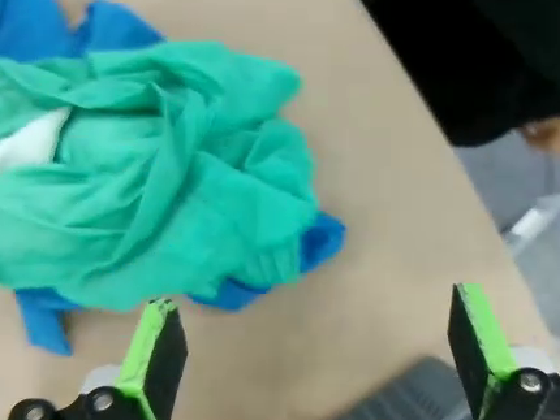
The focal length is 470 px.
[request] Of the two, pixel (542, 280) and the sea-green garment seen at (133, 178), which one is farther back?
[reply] Looking at pixel (542, 280) and the sea-green garment seen at (133, 178), the one further back is pixel (542, 280).
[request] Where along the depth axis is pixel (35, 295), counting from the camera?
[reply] The z-distance from the camera to pixel (35, 295) is 34.6 centimetres.
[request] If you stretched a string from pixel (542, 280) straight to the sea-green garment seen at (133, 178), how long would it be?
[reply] The segment joining pixel (542, 280) and the sea-green garment seen at (133, 178) has a length of 143.7 centimetres.
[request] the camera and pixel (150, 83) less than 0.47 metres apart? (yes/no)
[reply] Yes.
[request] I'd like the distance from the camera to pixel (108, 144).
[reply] The camera is separated from pixel (108, 144) by 26.9 centimetres.
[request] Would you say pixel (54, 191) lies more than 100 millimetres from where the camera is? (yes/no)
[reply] Yes.
